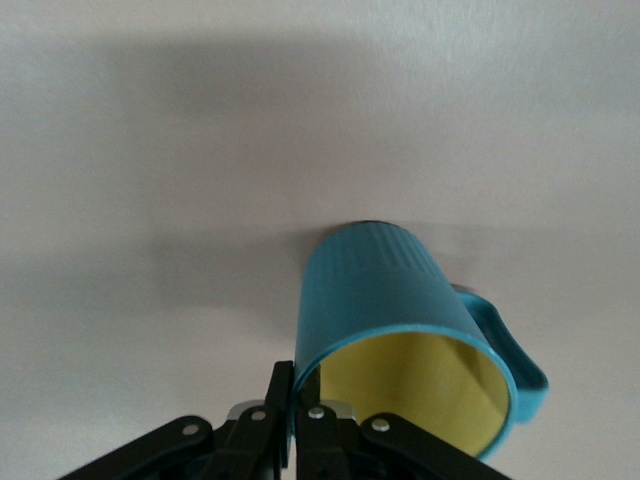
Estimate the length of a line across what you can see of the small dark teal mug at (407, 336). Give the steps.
Physical size ≈ 12.3 cm
Edges: (302, 289), (543, 398)
Size in pixels = √((543 − 302)² + (398 − 289)²) = 265 px
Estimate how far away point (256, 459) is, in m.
0.09
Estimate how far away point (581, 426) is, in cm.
27.0
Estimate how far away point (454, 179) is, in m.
0.19
